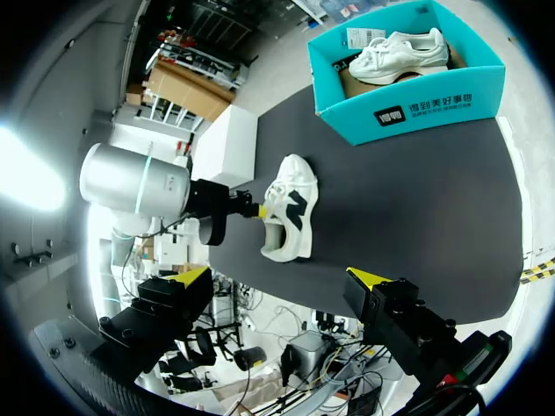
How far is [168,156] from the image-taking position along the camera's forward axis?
4.23 metres

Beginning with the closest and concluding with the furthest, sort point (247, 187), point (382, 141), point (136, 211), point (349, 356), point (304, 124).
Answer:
point (136, 211) → point (382, 141) → point (304, 124) → point (247, 187) → point (349, 356)

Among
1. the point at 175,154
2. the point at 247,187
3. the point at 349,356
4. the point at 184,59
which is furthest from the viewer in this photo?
the point at 175,154

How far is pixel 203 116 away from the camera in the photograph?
130.09 inches

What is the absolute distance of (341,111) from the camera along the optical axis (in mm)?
290

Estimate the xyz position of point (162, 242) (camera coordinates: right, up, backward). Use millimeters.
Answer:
(-2294, -694, -3145)

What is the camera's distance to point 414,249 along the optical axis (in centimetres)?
28.5

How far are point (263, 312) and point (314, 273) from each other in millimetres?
1486

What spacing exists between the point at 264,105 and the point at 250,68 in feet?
5.04

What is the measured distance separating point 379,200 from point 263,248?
29.2 cm

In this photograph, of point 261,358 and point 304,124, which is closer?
point 304,124

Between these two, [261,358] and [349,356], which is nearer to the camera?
[349,356]

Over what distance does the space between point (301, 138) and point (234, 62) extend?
3.50 metres

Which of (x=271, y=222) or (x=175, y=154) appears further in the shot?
(x=175, y=154)

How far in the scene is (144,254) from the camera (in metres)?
3.27

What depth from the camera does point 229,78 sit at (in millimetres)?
2779

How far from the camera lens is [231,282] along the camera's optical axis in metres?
1.97

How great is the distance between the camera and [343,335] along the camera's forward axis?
883 millimetres

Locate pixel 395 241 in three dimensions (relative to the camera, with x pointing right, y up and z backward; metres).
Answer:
(0.238, -0.069, -0.317)

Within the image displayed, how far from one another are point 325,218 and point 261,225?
0.26m

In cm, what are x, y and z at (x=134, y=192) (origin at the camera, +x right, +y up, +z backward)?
(-20.9, 2.2, -21.3)

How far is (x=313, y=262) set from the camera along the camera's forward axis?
1.503ft

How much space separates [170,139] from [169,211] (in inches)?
204.33
